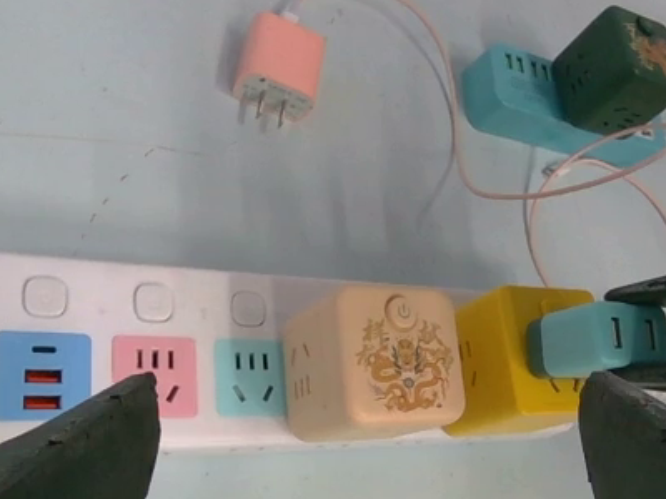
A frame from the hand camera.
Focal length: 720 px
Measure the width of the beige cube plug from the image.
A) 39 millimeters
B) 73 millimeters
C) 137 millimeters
B)
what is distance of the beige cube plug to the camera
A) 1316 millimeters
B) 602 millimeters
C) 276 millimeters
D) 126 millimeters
C)
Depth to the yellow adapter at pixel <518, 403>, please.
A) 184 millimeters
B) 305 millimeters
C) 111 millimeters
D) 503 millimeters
B)
